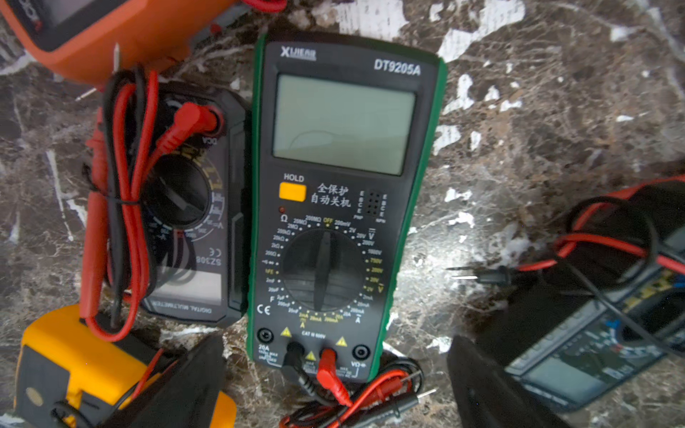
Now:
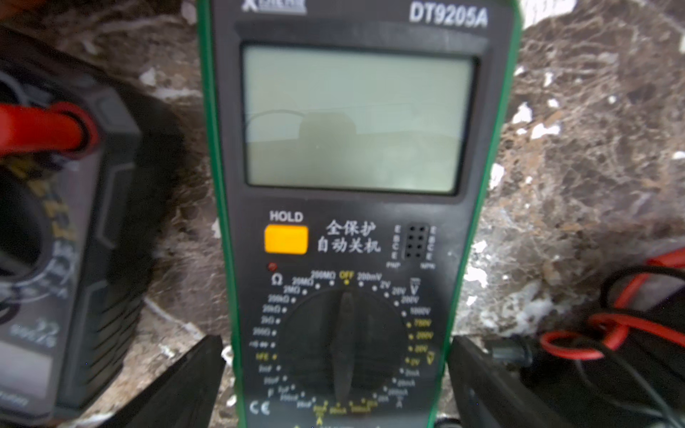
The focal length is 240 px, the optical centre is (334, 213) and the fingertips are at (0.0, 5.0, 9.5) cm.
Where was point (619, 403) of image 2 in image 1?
[564, 292]
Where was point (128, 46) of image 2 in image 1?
[224, 65]
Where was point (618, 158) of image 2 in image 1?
[571, 123]
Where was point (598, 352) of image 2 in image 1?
[553, 261]
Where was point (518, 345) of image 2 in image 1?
[501, 272]
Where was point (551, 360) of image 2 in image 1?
[528, 282]
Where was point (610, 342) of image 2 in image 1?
[561, 253]
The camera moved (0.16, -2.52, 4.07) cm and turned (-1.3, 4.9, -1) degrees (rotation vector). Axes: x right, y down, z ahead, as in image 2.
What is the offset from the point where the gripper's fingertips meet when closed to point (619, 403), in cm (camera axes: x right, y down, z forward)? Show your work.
Match in image 1: (564, 292)
Lens distortion: small
With the camera's turn undone = (564, 292) rotated by (1.3, -4.9, 1) degrees = (525, 284)
Parallax in y = 284 − 403 = -119 px
Pixels from centre = 284 − 213 = 71 px
Depth = (focal length × move down − pixels from centre × move ahead) ÷ parallax = (240 × (-2.52) − 71 × 4.07) ÷ (-119) = (-604.8 − 288.97) ÷ (-119) = -893.77 ÷ (-119) = 7.5 cm
Right of the camera ≈ 8.9 cm
Down from the camera ≈ 5.6 cm
Offset = (right, down, depth) − fingertips = (8.9, 5.6, 7.5) − (0.0, 5.0, 9.5) = (8.9, 0.6, -2.0) cm
Would closing now pinch that exact spot? no
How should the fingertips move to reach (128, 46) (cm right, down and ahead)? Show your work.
Match in image 1: (224, 65)
Lens distortion: small
With the camera's turn undone = (224, 65) rotated by (1.3, -4.9, 1) degrees = (199, 48)
Parallax in x = 199 − 128 = 71 px
Pixels from centre = 199 − 334 = -135 px
Depth = (focal length × move right − pixels from centre × move ahead) ÷ parallax = (240 × 0.16 − (-135) × 4.07) ÷ 71 = (38.4 − (-549.45)) ÷ 71 = 587.85 ÷ 71 = 8.3 cm
Right of the camera ≈ -7.1 cm
Down from the camera ≈ -5.4 cm
Offset = (right, down, depth) − fingertips = (-7.1, -5.4, 8.3) − (0.0, 5.0, 9.5) = (-7.1, -10.4, -1.2) cm
Would closing now pinch that exact spot? no
